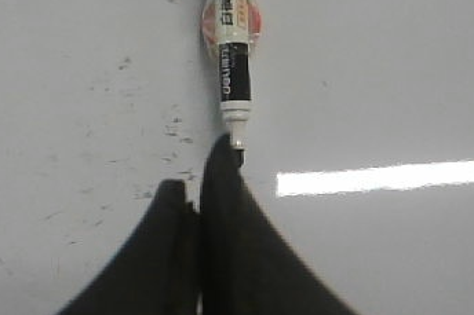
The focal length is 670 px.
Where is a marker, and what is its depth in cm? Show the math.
Pixel: (229, 24)
Endpoints: (203, 24), (259, 24)
Apparent size = 259 - 203 = 56 px
Actual size ≈ 2.8 cm
Distance = focal length × actual size / apparent size = 670 × 2.8 / 56 = 33.5 cm
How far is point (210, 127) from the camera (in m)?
0.338
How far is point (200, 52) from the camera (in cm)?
34.7
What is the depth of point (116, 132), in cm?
33.9
